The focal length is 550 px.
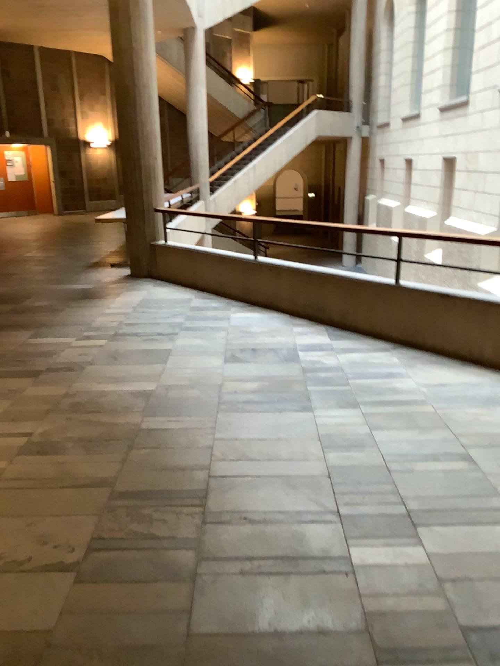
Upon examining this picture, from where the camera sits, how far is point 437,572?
2.09m

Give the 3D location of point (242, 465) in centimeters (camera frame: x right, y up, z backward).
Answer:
(-5, -69, -284)

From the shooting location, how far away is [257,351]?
14.9 ft

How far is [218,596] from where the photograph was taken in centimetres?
199

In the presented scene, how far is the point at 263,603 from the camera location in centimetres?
195

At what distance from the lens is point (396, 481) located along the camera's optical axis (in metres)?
2.69

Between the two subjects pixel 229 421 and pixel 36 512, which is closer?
pixel 36 512

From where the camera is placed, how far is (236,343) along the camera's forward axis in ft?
15.6

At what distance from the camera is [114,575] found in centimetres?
209

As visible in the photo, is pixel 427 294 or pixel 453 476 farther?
pixel 427 294

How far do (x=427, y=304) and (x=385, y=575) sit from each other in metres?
2.76

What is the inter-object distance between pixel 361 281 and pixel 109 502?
3.09 m

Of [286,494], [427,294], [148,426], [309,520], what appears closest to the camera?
[309,520]

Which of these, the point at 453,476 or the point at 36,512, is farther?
the point at 453,476

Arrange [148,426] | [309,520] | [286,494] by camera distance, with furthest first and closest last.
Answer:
[148,426]
[286,494]
[309,520]

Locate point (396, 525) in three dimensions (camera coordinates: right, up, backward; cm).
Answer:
(62, -83, -236)

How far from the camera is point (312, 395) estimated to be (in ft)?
12.1

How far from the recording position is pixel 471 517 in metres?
2.41

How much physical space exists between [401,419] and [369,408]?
22 cm

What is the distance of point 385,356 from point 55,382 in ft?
8.31

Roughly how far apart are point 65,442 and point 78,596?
124 centimetres

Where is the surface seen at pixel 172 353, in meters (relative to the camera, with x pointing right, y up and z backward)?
(-0.65, -0.19, -4.51)

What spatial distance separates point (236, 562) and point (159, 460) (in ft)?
2.90
